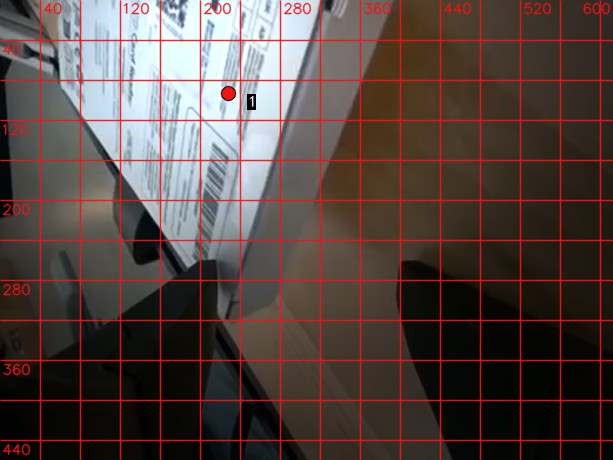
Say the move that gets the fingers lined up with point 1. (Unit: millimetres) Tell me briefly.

Needs 17 millimetres left and 42 millimetres up to point at point 1.

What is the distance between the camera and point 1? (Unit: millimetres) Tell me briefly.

Estimated at 91 millimetres.

